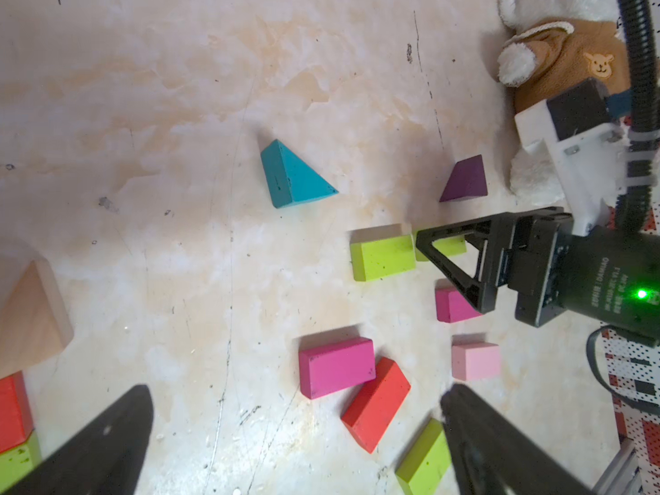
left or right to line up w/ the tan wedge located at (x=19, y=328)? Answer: left
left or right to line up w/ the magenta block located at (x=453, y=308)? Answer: right
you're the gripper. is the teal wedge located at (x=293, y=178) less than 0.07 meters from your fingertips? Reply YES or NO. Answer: NO
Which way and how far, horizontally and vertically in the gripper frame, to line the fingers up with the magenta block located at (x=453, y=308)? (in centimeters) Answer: right: 15.0 centimeters, then down: 10.6 centimeters
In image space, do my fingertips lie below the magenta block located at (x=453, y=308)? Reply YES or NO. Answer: YES
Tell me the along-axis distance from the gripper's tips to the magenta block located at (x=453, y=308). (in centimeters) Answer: around 16.6 centimeters
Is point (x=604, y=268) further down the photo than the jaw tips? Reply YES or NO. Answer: NO
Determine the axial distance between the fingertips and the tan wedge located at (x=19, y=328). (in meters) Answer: around 0.035 meters
